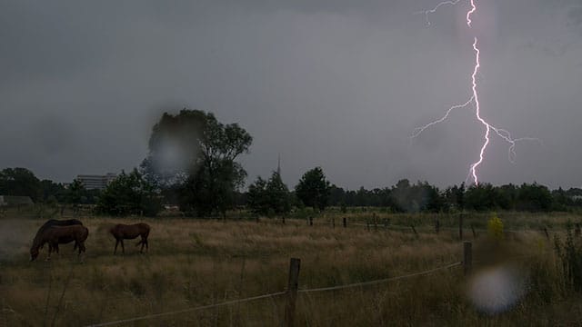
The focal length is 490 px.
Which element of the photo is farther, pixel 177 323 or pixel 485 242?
pixel 485 242

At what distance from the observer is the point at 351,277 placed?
11.6 meters

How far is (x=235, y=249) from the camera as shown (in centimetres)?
1984

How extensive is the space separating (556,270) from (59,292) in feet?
32.6

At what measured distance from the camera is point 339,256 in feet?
46.5

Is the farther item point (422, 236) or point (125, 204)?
point (125, 204)

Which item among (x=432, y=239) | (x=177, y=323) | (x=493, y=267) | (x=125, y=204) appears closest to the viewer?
(x=177, y=323)

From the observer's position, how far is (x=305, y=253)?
1652 cm

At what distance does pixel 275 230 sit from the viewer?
30.2 meters

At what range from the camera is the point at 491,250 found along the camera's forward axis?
11.6 m

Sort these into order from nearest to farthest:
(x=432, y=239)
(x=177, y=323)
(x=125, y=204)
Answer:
(x=177, y=323), (x=432, y=239), (x=125, y=204)

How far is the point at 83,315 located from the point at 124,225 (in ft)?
42.8

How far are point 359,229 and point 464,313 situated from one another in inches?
967

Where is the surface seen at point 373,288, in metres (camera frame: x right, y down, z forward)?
(1.53, 2.33, 9.09)

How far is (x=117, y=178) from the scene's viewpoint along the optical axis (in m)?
55.9

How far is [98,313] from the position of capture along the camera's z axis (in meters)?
7.45

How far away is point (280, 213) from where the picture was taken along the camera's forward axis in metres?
57.4

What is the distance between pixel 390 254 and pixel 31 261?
11.8 meters

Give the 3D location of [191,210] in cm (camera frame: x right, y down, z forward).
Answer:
(-1122, 528, 5491)

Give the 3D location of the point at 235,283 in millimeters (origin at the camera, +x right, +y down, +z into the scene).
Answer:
(-1172, 2567, 10383)

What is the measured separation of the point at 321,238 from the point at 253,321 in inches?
697

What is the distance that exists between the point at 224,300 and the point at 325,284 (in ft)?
11.8

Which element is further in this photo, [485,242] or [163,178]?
[163,178]
